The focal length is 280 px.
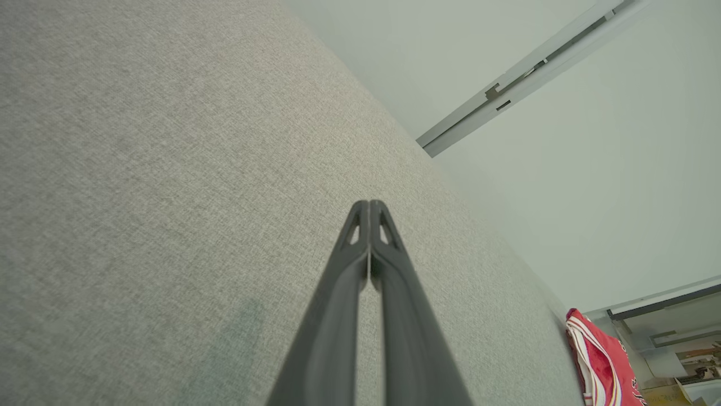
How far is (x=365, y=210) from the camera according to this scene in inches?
3.74

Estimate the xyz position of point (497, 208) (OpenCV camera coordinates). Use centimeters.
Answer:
(42.0, 5.2, 84.2)

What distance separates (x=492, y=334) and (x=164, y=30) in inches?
16.04

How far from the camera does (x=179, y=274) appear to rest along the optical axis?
0.131 metres

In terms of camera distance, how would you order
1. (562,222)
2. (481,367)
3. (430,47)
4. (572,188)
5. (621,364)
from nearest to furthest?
1. (481,367)
2. (621,364)
3. (430,47)
4. (572,188)
5. (562,222)

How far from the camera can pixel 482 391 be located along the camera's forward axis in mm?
237

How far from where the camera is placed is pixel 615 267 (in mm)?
902

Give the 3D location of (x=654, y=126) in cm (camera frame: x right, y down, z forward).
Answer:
(70.9, -15.8, 62.9)

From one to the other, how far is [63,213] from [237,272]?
8.0 cm

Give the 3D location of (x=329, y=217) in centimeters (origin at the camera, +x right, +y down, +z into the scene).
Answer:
(-2.5, 2.0, 21.2)

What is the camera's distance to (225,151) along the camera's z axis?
0.178m

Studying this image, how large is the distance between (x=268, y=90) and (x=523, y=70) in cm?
61.7

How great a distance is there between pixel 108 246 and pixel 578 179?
949 mm

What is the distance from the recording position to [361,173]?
26.9 centimetres

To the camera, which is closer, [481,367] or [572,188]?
[481,367]

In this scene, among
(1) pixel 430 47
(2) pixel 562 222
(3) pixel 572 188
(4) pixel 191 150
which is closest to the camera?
(4) pixel 191 150

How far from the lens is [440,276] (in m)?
0.275

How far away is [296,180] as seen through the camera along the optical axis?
0.207 metres

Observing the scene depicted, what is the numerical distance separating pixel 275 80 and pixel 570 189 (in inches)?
33.44

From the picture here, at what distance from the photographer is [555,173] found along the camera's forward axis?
0.743 m

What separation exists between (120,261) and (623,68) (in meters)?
0.875

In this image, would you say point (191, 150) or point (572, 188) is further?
point (572, 188)

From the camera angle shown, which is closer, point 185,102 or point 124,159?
point 124,159
